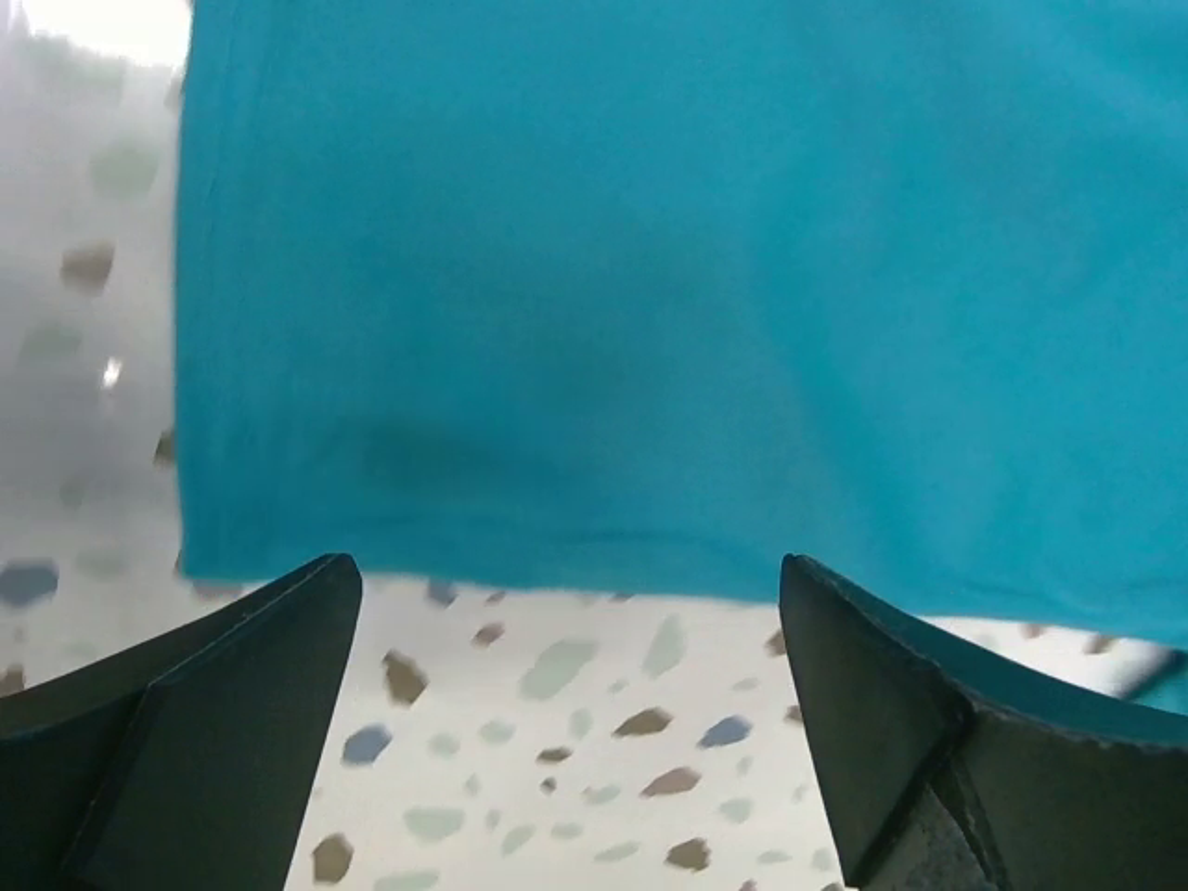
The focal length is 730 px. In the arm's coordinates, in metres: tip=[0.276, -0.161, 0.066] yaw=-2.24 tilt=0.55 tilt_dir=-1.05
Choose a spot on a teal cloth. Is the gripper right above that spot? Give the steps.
Teal cloth: pixel (620, 296)
Going straight down, the gripper lands at: (527, 475)
Error right in the picture ≈ 0.026 m
Error up in the picture ≈ 0.048 m
Picture right, in the arm's axes = (cos(yaw), sin(yaw)) = (cos(-2.24), sin(-2.24)) = (-0.620, -0.784)
Picture up, in the arm's axes = (-sin(yaw), cos(yaw)) = (0.784, -0.620)
Move = error right × picture right + error up × picture up = 0.026 × (-0.620, -0.784) + 0.048 × (0.784, -0.620) = (0.022, -0.050) m
Goal = tip + move = (0.276, -0.161) + (0.022, -0.050) = (0.298, -0.211) m
Distance to move = √(0.022² + (-0.050)²) = 0.055 m
Lined up (within 0.02 m)? 0.055 ≥ 0.02, so no
